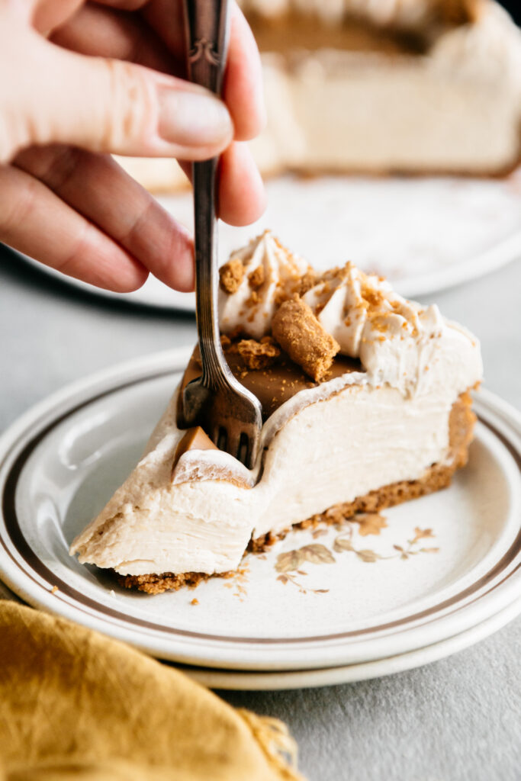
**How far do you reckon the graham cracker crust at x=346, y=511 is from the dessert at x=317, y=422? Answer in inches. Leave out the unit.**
1.2

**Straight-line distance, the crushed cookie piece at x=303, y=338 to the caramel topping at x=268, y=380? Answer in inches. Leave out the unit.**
0.5

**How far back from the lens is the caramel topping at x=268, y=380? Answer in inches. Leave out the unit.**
12.1

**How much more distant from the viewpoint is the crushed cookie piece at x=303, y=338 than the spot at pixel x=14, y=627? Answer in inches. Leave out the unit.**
1.9

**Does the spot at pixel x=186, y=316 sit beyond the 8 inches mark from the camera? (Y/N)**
Y.

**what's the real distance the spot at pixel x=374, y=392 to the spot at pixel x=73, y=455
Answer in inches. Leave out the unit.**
3.4

